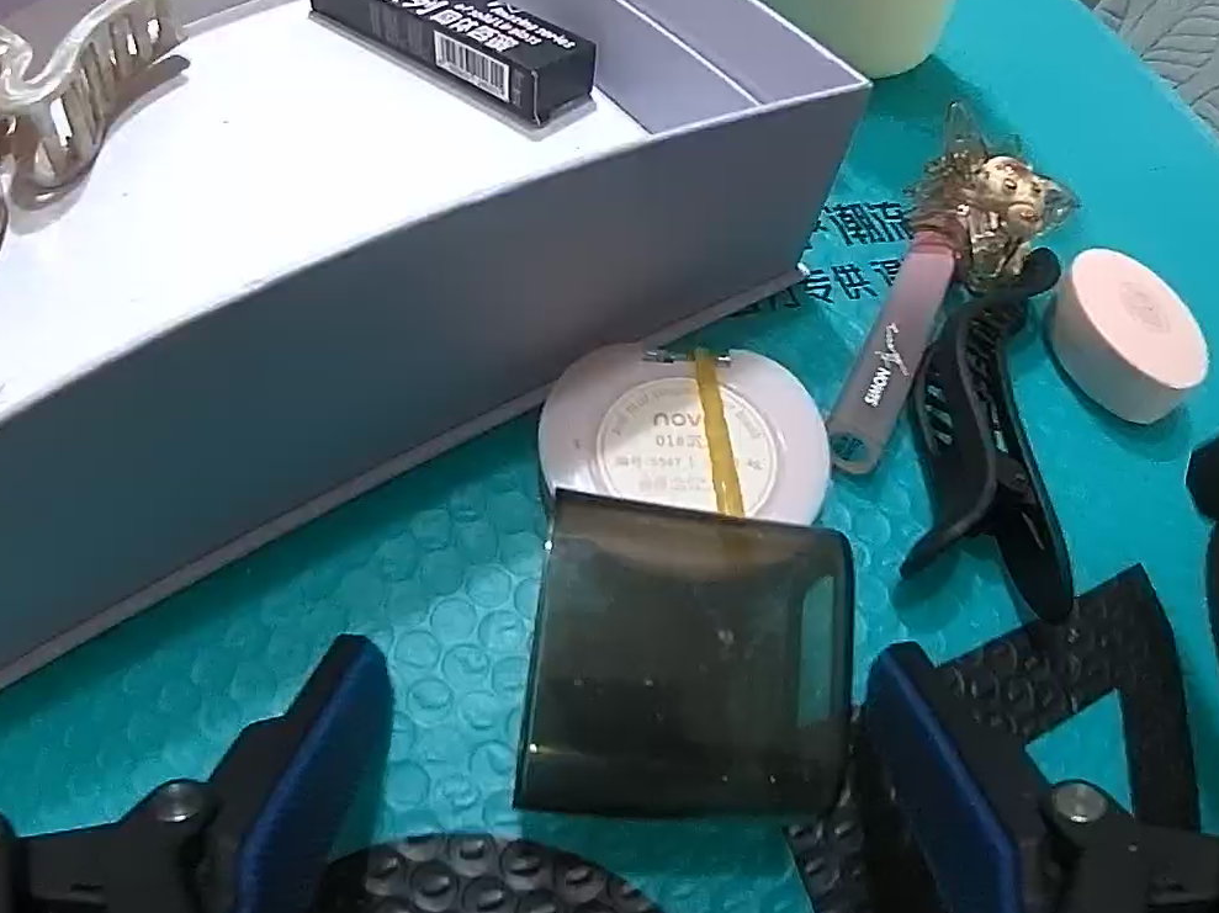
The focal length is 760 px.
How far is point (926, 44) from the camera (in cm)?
23.0
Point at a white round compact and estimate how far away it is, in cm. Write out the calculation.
Position in the image: (684, 431)
Opposite edges: (543, 409), (827, 445)
Span in the image = sqrt((827 - 543)^2 + (445 - 409)^2) = 286 px
True span: about 5.4 cm
Depth = focal length * true span / span in the image = 760 * 5.4 / 286 = 14.3 cm
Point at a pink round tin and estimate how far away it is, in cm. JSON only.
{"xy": [1129, 330], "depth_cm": 16.2}
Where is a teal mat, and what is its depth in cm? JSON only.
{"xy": [427, 595], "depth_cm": 12.8}
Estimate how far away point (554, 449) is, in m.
0.14
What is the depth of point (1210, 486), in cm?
11.8
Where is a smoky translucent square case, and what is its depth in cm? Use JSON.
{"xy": [684, 672], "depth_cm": 9.3}
